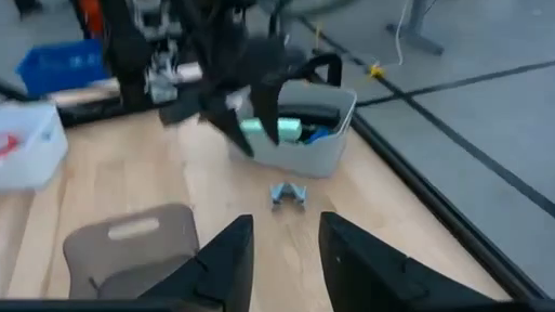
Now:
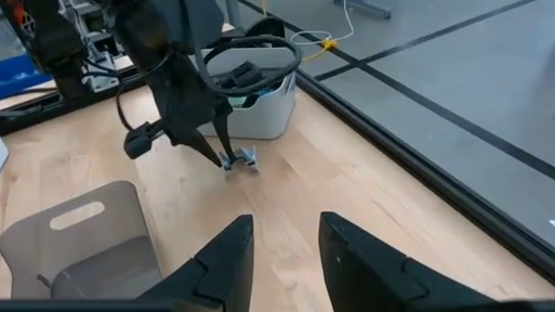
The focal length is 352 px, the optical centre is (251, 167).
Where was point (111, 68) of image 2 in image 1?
[171, 78]
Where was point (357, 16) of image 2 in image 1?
[408, 47]
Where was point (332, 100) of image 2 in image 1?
[384, 148]
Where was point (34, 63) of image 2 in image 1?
[104, 68]
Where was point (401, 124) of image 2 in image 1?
[439, 164]
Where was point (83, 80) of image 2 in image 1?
[145, 88]
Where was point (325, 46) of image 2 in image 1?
[371, 72]
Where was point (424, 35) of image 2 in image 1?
[475, 76]
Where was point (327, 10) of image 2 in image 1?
[378, 36]
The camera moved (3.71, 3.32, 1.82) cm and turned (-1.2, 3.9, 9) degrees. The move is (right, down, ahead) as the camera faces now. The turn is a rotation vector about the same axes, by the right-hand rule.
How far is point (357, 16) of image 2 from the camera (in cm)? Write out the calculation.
Same point in image 1: (408, 47)
Lens distortion: small
Without the rotation = (408, 47) rotated by (1.2, -3.9, -9) degrees = (361, 21)
Shift in y = 21 - 16 = 5 px, too small to triangulate
Depth by eye ≈ 293.2 cm
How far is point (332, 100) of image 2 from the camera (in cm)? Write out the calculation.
Same point in image 1: (384, 148)
Lens distortion: small
Without the rotation = (384, 148) rotated by (1.2, -3.9, -9) degrees = (353, 123)
Shift in y = 123 - 100 = 23 px
Pixels from centre = 123 - 167 = -44 px
Depth = (focal length × move down - pixels from centre × move ahead) / shift = (352 × 3.32 - (-44) × 1.82) / 23 = (1168.64 - (-80.08)) / 23 = 1248.72 / 23 = 54.3 cm
